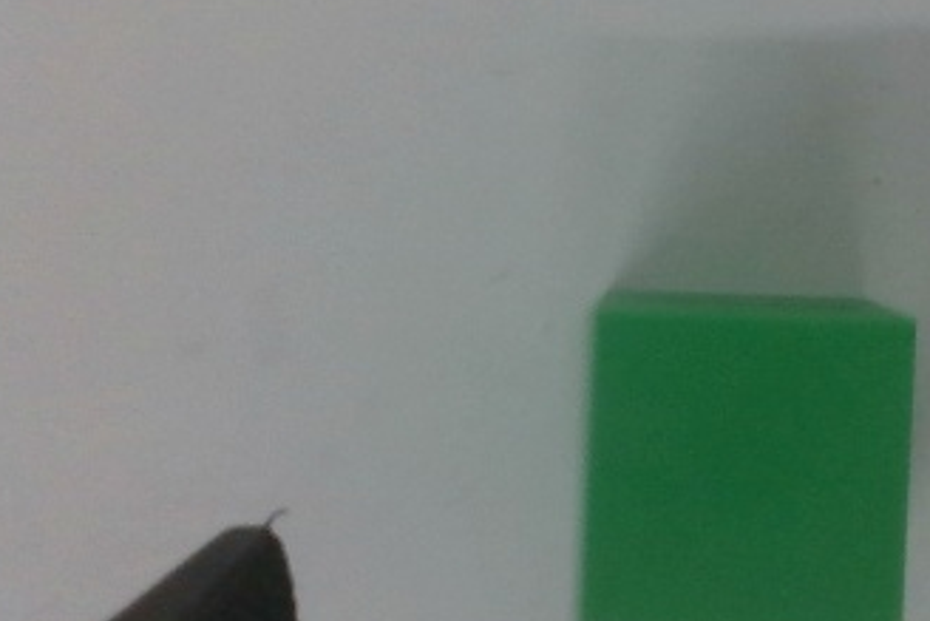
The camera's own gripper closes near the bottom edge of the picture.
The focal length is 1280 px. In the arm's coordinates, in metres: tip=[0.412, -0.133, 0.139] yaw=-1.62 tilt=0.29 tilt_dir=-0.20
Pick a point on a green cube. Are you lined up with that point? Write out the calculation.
Green cube: pixel (752, 387)
Going straight down, the gripper lands at: (650, 448)
Gap right in the picture ≈ 0.016 m
Gap up in the picture ≈ 0.009 m
Picture right, in the arm's axes = (cos(yaw), sin(yaw)) = (cos(-1.62), sin(-1.62)) = (-0.049, -0.999)
Picture up, in the arm's axes = (-sin(yaw), cos(yaw)) = (0.999, -0.049)
Move = gap right × picture right + gap up × picture up = 0.016 × (-0.049, -0.999) + 0.009 × (0.999, -0.049) = (0.008, -0.016) m
Target = tip + move = (0.412, -0.133) + (0.008, -0.016) = (0.420, -0.149) m
Distance to move = √(0.008² + (-0.016)²) = 0.018 m
Lined up (within 0.02 m)? 0.018 < 0.02, so yes
